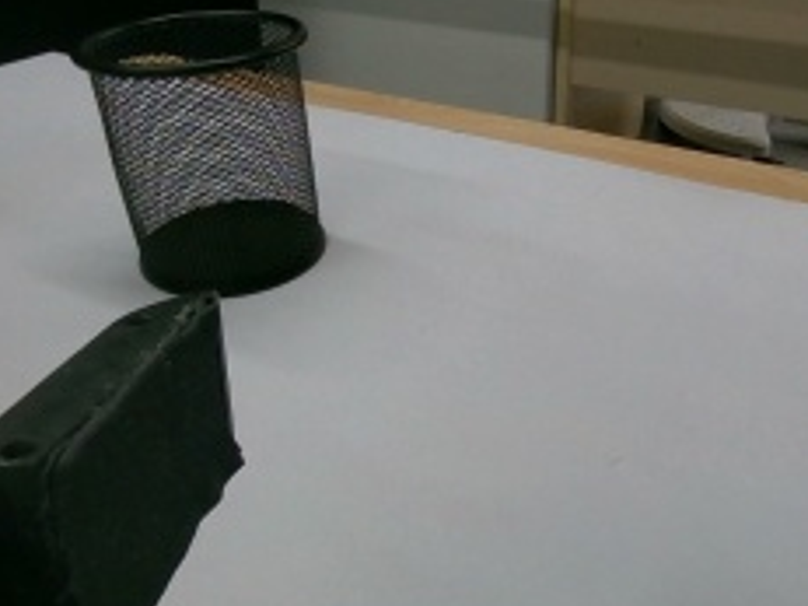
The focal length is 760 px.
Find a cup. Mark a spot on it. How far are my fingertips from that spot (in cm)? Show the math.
Where the fingertips would meet: at (536, 338), depth ≈ 11.2 cm
Cup: at (208, 152), depth ≈ 28.6 cm
Forward = object depth - fingertip depth = 28.6 - 11.2 = 17.4 cm
Right of the fingertips ≈ -11.0 cm
Down from the fingertips ≈ -5.7 cm
Total distance = √(forward² + right² + down²) = √(17.4² + (-11.0)² + (-5.7)²) = 21.4 cm
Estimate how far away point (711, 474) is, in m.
0.229
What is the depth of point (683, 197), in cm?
39.7
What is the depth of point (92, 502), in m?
0.065
